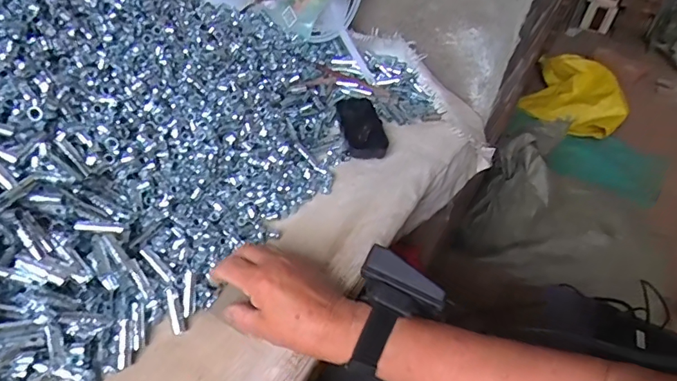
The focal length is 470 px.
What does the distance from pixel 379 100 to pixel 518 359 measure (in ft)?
1.34

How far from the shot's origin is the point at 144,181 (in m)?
0.46

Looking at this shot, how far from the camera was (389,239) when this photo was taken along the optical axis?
0.50 meters

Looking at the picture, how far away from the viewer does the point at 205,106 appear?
52.2 centimetres

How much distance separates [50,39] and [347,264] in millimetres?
364

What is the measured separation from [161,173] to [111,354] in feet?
0.58

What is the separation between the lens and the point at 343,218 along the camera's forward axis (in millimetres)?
518

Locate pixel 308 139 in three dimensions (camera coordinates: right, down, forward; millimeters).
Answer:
(-38, -64, 591)

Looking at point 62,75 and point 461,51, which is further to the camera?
point 461,51

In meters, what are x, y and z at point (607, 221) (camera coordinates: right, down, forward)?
(0.785, 0.089, 1.375)

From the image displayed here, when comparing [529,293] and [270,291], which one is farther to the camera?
[529,293]

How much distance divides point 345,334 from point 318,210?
19.4 centimetres

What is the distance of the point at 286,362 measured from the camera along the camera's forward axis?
399 millimetres

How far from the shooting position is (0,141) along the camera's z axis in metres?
0.41

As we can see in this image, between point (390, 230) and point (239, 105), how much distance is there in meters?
0.22

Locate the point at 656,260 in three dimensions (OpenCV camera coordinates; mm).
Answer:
(892, 196, 1321)

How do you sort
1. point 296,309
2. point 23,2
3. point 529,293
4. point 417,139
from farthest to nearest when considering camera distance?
1. point 529,293
2. point 417,139
3. point 23,2
4. point 296,309

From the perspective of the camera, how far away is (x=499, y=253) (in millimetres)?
1192

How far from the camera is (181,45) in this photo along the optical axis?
528 mm

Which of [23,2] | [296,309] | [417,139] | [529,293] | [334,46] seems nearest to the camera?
[296,309]

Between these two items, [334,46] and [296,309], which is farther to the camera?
[334,46]

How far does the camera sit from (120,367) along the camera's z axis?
0.39m

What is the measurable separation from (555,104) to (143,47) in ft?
5.33
